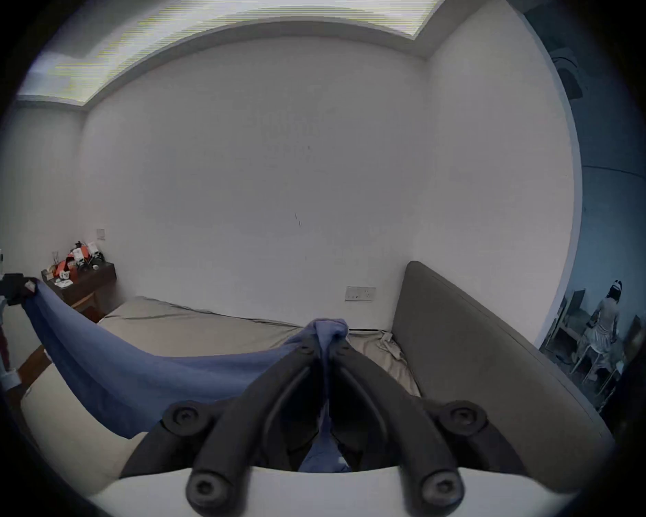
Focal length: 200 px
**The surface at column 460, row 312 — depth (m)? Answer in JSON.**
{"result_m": 0.583}

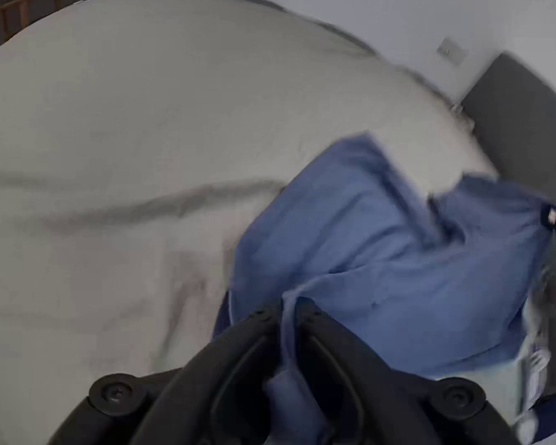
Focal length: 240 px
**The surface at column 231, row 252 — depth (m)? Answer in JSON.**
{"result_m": 0.234}

